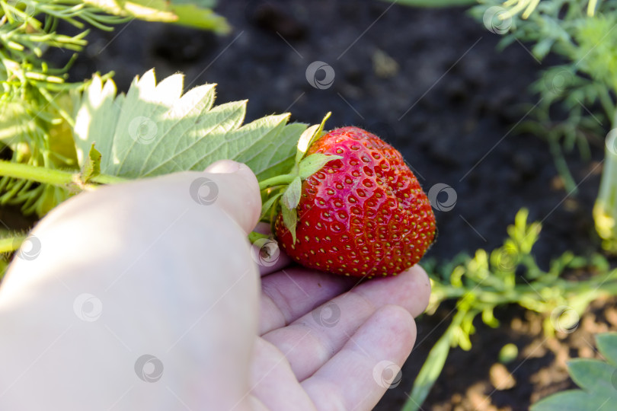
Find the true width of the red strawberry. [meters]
0.039 meters
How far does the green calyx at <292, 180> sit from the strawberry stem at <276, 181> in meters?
0.004 meters
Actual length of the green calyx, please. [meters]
0.034 meters
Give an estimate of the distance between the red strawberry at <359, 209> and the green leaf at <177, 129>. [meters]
0.053 meters
